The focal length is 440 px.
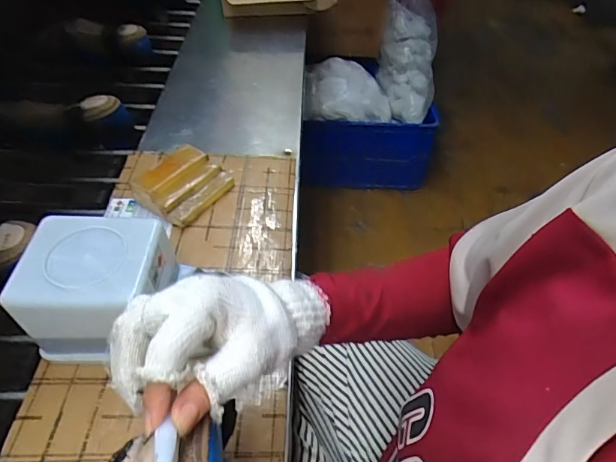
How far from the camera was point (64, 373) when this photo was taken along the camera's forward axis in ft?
1.392

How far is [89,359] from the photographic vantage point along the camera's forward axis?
1.397 feet

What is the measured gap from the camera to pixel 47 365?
42.8cm

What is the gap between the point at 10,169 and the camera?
91.8cm

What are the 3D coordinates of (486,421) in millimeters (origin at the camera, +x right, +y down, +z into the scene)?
(83, 88, 200)

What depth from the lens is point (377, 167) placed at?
5.573 feet

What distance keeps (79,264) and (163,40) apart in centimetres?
72.1

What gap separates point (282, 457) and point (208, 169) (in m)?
0.358

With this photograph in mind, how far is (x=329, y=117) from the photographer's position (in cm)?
151.7

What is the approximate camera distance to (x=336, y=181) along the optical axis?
5.662 feet

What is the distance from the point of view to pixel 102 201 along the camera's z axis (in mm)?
1009

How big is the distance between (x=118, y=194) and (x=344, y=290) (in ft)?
1.237

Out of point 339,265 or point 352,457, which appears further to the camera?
point 339,265

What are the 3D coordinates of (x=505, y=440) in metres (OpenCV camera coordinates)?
(0.085, 0.090, 0.185)

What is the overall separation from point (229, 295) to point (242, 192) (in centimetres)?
33.5

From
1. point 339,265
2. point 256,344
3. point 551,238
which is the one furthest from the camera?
point 339,265

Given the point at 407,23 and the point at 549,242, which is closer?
the point at 549,242

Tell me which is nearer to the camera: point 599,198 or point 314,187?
point 599,198

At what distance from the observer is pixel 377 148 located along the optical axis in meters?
1.635

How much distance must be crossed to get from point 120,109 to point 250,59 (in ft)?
1.079

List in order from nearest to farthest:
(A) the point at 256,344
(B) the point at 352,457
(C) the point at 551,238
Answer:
(C) the point at 551,238
(A) the point at 256,344
(B) the point at 352,457

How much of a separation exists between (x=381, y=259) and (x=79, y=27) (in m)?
1.171

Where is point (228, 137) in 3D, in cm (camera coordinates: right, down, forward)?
(-12.3, -14.5, 68.8)
